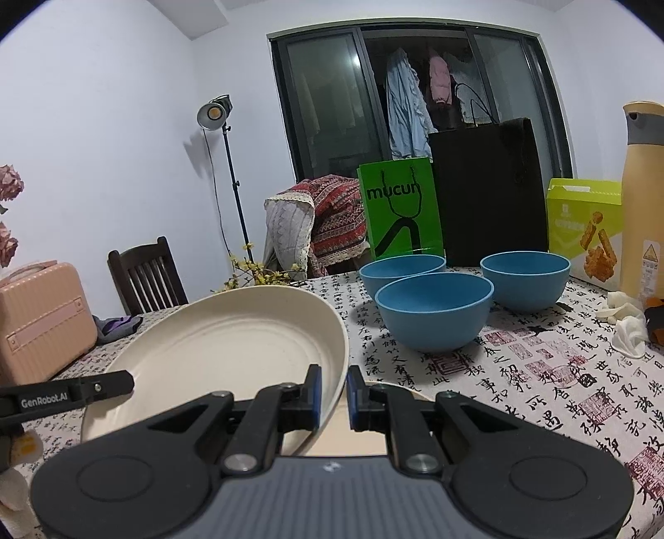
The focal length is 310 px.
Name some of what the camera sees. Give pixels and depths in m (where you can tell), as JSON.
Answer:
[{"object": "tan bottle", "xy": [643, 199]}, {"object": "pink case", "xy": [37, 324]}, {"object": "green box", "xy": [585, 232], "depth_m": 0.434}]

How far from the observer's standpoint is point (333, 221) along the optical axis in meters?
1.290

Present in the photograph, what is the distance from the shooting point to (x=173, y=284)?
133.7 centimetres

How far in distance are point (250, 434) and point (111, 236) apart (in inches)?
50.51

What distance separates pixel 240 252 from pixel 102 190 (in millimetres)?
1176

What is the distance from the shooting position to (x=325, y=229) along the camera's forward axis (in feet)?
4.235

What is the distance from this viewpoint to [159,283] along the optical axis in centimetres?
124.4

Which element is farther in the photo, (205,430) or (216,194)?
(216,194)

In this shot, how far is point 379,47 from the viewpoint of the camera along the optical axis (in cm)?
205.6

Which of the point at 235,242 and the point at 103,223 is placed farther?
the point at 235,242

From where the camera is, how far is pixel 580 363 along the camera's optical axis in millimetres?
266

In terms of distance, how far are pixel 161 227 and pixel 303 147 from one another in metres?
1.212

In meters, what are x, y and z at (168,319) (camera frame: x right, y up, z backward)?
(-0.133, -0.016, -0.225)

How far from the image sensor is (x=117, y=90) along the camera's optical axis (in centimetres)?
93.0

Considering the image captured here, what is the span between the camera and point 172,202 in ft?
4.881

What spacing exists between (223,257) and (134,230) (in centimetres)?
100.3

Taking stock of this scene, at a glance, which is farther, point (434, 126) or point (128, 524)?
point (434, 126)

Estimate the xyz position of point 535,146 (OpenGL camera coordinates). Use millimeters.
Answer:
(437, 331, -502)
